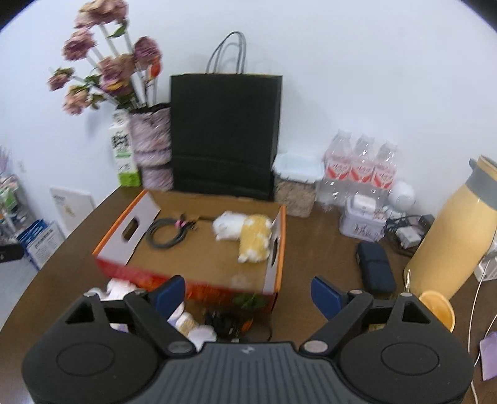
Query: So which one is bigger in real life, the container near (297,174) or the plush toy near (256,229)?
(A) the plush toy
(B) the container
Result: B
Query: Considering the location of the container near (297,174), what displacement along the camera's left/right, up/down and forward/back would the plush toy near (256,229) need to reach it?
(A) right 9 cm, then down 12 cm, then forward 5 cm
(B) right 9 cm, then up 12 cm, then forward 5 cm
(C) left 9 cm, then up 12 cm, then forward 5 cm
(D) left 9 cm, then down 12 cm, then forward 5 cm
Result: B
